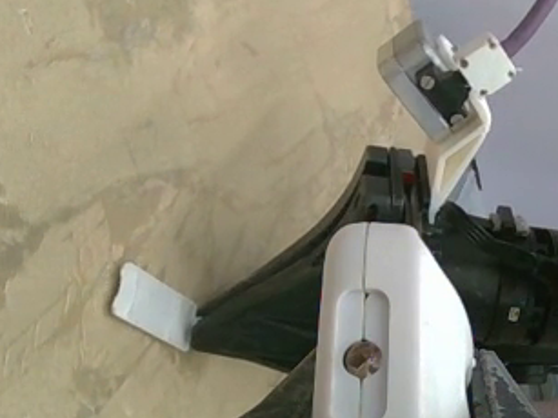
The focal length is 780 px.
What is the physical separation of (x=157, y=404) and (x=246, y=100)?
6.97 inches

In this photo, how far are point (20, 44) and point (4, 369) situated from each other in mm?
122

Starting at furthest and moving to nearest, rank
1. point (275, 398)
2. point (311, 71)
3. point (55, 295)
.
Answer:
1. point (311, 71)
2. point (55, 295)
3. point (275, 398)

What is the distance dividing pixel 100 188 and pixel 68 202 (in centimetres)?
2.0

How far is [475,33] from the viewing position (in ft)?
2.458

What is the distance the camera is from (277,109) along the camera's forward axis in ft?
1.592

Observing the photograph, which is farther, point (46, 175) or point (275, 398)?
point (46, 175)

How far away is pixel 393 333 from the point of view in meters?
0.103

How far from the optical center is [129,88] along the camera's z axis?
14.72 inches

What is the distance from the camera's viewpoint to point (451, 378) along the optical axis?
105mm

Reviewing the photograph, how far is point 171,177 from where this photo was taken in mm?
392

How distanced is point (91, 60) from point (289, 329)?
0.473 ft

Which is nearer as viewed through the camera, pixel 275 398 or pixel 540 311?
pixel 275 398

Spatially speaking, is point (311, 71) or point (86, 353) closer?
point (86, 353)

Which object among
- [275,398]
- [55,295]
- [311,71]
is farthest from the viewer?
[311,71]

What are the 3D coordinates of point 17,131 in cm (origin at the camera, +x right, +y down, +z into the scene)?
(-9.4, -2.8, 31.8)

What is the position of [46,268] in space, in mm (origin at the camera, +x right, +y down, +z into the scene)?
(-86, 23, 323)

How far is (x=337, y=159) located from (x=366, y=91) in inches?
3.18

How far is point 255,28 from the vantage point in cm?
47.2

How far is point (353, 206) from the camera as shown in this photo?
1.111ft

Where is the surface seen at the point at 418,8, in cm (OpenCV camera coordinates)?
(13.7, -19.6, 75.6)

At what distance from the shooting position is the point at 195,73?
41.6 centimetres

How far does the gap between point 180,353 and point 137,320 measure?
34mm
